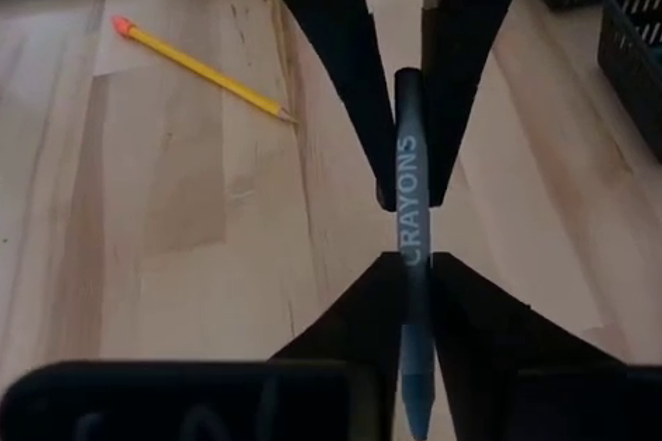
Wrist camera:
Looking at this shot, is the yellow pencil at <124, 27> on the right side of the fingertips? Yes or no?
Answer: no
In the image, should the yellow pencil at <124, 27> move up or down to reach the grey-blue crayon at <412, 165>?
Answer: down
does moving the grey-blue crayon at <412, 165> to the yellow pencil at <124, 27> mean bringing it closer to the camera or farther from the camera?
Answer: farther
